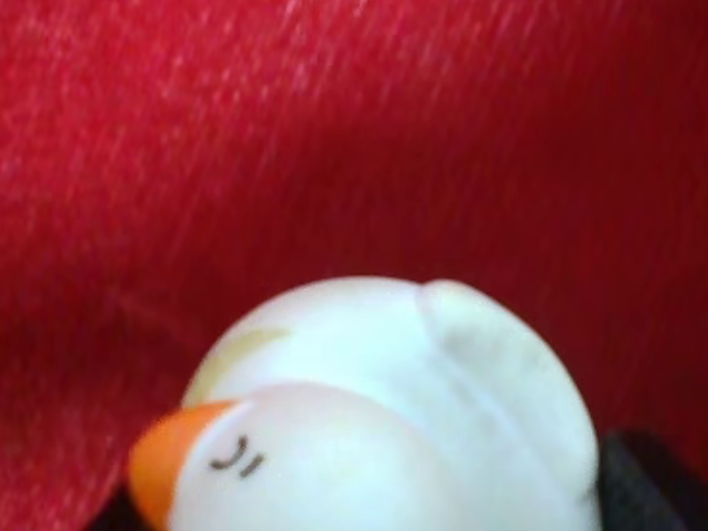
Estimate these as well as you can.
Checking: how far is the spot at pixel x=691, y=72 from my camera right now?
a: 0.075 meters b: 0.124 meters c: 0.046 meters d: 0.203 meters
b

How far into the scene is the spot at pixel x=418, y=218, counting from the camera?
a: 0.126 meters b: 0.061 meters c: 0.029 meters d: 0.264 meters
a

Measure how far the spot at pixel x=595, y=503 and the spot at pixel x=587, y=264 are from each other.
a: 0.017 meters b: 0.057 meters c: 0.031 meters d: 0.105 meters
c

